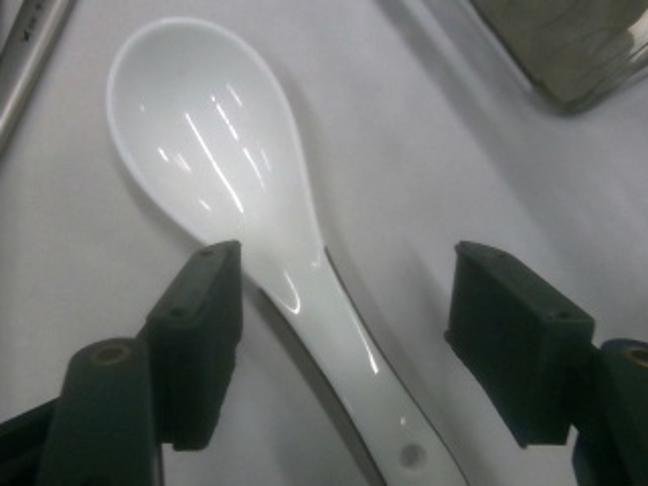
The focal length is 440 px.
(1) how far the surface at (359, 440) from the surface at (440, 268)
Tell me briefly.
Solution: About 0.049 m apart.
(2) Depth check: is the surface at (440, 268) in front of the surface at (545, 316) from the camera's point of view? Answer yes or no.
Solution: no
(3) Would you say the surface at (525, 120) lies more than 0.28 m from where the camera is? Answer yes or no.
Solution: no
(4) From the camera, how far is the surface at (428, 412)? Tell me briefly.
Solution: 0.112 m, roughly.
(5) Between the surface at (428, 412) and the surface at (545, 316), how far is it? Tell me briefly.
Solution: Close to 0.055 m.
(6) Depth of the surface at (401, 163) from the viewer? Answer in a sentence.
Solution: The camera is 0.125 m from the surface at (401, 163).
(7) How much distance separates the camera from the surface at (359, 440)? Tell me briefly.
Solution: 0.108 m, roughly.
